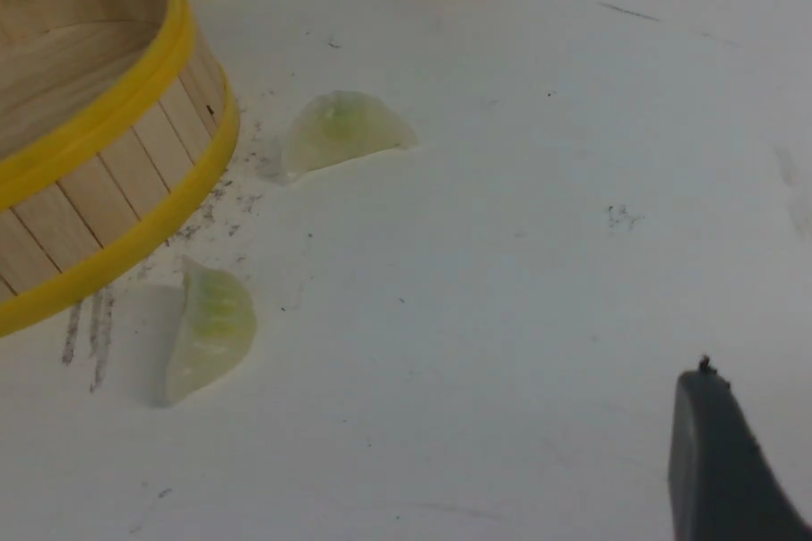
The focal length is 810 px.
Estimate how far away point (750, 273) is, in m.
0.285
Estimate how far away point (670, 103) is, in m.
0.363
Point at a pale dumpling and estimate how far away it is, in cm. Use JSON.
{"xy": [344, 127], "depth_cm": 36.8}
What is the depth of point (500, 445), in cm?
25.4
